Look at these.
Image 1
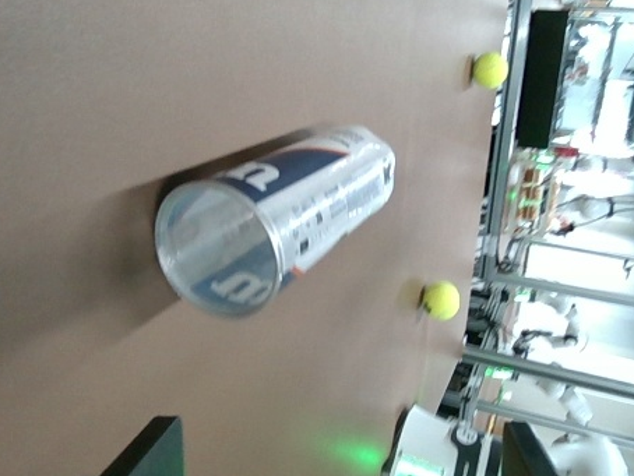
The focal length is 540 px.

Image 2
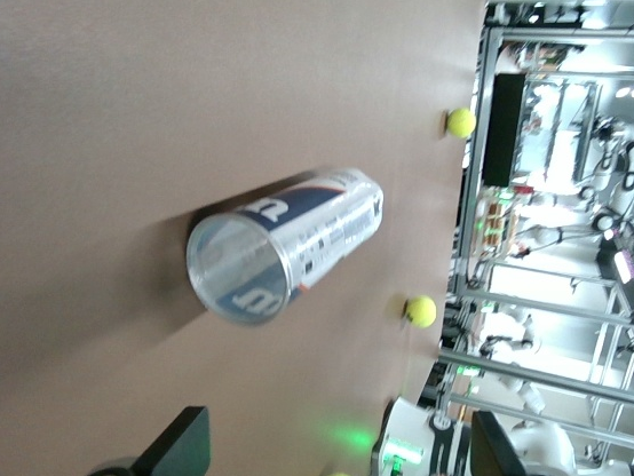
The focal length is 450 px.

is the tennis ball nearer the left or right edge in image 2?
Right

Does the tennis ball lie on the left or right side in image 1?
Right

